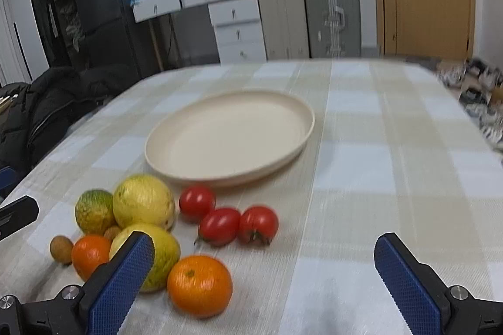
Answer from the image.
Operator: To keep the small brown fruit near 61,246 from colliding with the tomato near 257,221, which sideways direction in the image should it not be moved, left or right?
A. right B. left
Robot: A
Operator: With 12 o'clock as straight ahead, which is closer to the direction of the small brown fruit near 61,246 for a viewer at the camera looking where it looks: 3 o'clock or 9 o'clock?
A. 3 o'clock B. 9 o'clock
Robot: B
